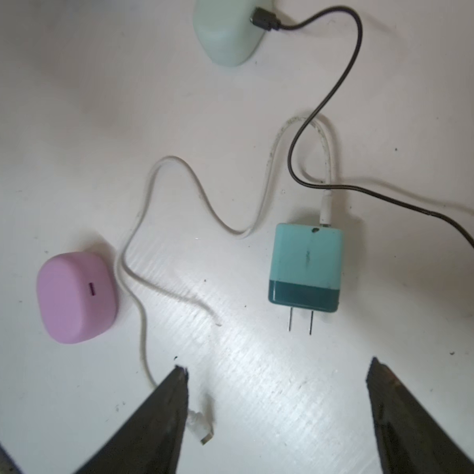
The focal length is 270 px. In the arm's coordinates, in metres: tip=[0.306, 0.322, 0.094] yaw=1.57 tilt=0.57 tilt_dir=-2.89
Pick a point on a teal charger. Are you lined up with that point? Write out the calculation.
Teal charger: at (306, 267)
Spot straight below the gripper: (295, 324)
Gap right in the picture ≈ 0.008 m
Gap up in the picture ≈ 0.036 m
Picture right, in the arm's axes = (cos(yaw), sin(yaw)) = (cos(1.57), sin(1.57)) = (0.001, 1.000)
Picture up, in the arm's axes = (-sin(yaw), cos(yaw)) = (-1.000, 0.001)
Move = gap right × picture right + gap up × picture up = 0.008 × (0.001, 1.000) + 0.036 × (-1.000, 0.001) = (-0.036, 0.008) m
Goal = tip + move = (0.306, 0.322) + (-0.036, 0.008) = (0.270, 0.330) m
Distance to move = √((-0.036)² + 0.008²) = 0.037 m
Lined up (within 0.02 m)? 0.037 ≥ 0.02, so no
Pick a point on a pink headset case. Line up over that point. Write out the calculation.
Pink headset case: at (76, 297)
Spot straight below the gripper: (295, 324)
Gap right in the picture ≈ -0.146 m
Gap up in the picture ≈ 0.015 m
Picture right, in the arm's axes = (cos(yaw), sin(yaw)) = (cos(1.57), sin(1.57)) = (0.001, 1.000)
Picture up, in the arm's axes = (-sin(yaw), cos(yaw)) = (-1.000, 0.001)
Move = gap right × picture right + gap up × picture up = -0.146 × (0.001, 1.000) + 0.015 × (-1.000, 0.001) = (-0.015, -0.146) m
Goal = tip + move = (0.306, 0.322) + (-0.015, -0.146) = (0.291, 0.176) m
Distance to move = √((-0.015)² + (-0.146)²) = 0.147 m
Lined up to begin with (within 0.02 m)? 0.147 ≥ 0.02, so no
